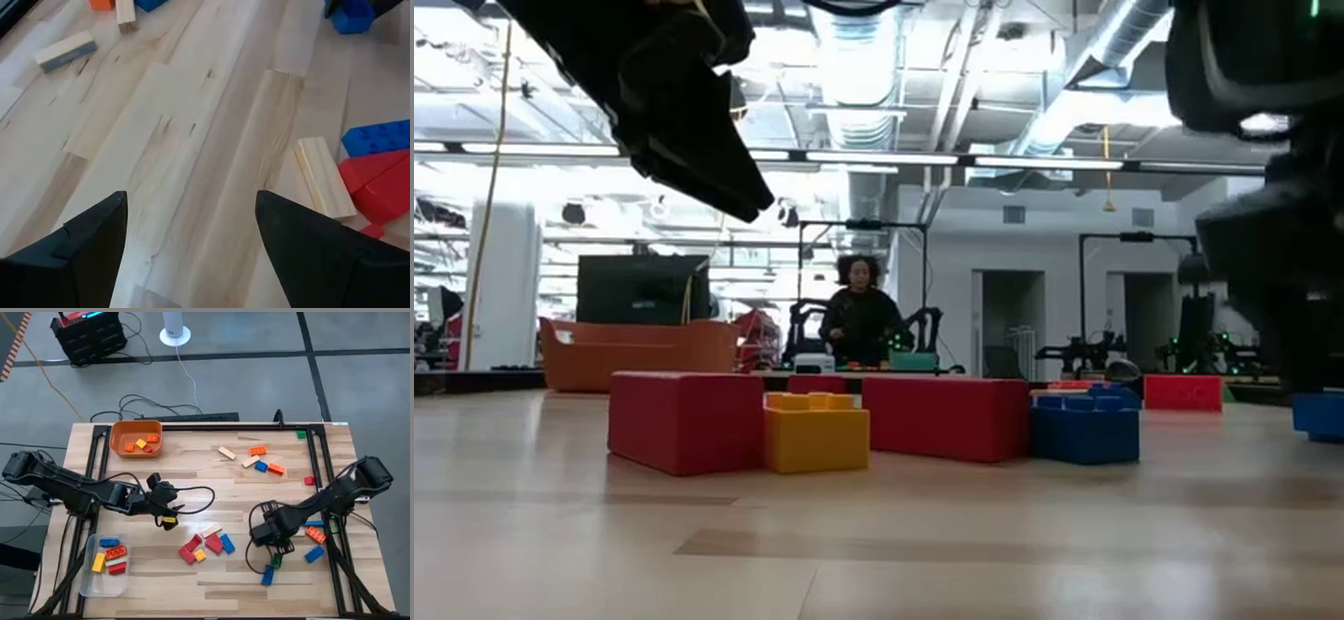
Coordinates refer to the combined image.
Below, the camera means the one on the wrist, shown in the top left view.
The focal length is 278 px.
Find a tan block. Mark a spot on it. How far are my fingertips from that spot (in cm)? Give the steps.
Where the fingertips would meet: at (191, 205), depth ≈ 11.0 cm
Tan block: at (324, 177), depth ≈ 23.6 cm
Forward = object depth − fingertip depth = 23.6 − 11.0 = 12.6 cm
Right of the fingertips ≈ 12.6 cm
Down from the fingertips ≈ -0.1 cm
Distance = √(forward² + right² + down²) = √(12.6² + 12.6² + (-0.1)²) = 17.8 cm
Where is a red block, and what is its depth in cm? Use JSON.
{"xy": [389, 181], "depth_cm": 21.3}
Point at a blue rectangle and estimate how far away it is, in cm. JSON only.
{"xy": [389, 137], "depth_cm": 23.8}
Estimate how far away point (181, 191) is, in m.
0.26
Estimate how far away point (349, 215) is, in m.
0.22
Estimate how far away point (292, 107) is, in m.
0.29
